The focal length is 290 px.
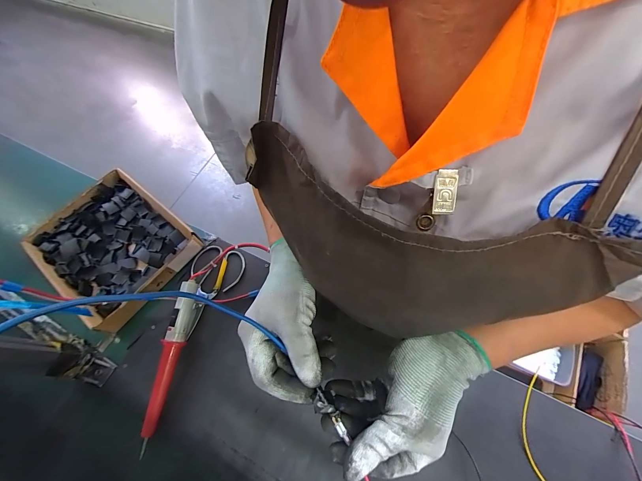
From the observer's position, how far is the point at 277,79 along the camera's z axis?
0.176m

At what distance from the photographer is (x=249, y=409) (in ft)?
1.632

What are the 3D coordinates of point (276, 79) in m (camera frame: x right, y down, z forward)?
(-0.027, -0.098, 0.176)

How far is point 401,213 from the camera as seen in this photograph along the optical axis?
18.9cm

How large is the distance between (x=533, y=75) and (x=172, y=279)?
66.0 cm

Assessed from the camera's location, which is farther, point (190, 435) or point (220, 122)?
point (190, 435)

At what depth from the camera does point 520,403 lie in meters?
0.465

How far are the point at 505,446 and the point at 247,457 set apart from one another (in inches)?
16.02

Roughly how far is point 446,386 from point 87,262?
2.439 ft

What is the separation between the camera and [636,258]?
0.134 meters

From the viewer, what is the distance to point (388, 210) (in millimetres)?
193

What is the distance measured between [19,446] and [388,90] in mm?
727

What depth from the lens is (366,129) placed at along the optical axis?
17.9 cm

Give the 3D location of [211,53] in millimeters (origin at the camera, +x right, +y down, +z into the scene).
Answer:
(-71, -122, 188)

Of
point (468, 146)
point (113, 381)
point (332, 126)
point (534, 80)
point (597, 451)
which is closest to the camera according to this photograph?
point (534, 80)

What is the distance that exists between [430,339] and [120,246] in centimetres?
69.1

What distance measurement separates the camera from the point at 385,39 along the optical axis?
13.9 centimetres

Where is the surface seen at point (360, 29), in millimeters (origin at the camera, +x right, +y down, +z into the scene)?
(19, -102, 139)

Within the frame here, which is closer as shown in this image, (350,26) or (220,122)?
(350,26)

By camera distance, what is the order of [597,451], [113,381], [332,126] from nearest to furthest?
[332,126], [597,451], [113,381]

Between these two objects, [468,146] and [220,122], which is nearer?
[468,146]

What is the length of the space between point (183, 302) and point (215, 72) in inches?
17.92

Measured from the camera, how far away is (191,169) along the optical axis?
6.408 ft
